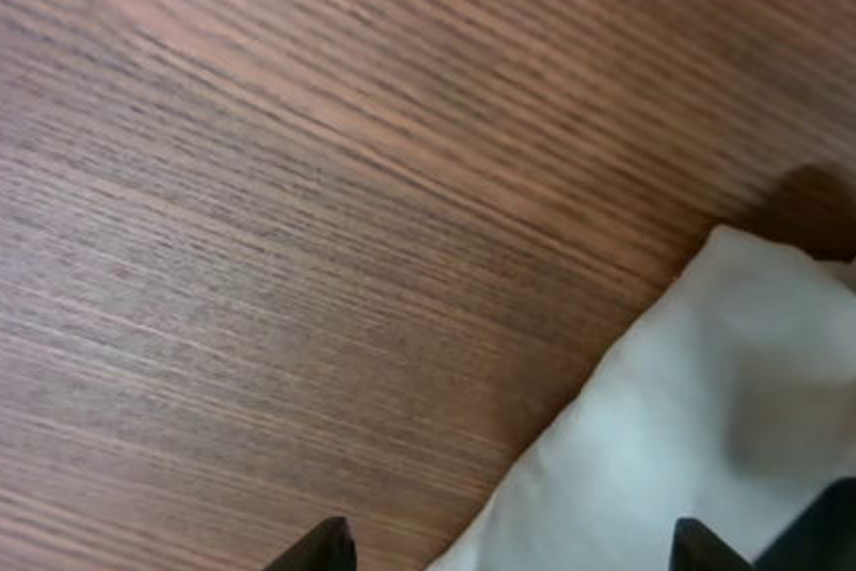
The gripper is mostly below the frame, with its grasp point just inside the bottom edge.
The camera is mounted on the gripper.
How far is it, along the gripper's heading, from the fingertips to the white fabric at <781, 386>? The white fabric at <781, 386> is 30 millimetres ahead.
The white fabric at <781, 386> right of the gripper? yes
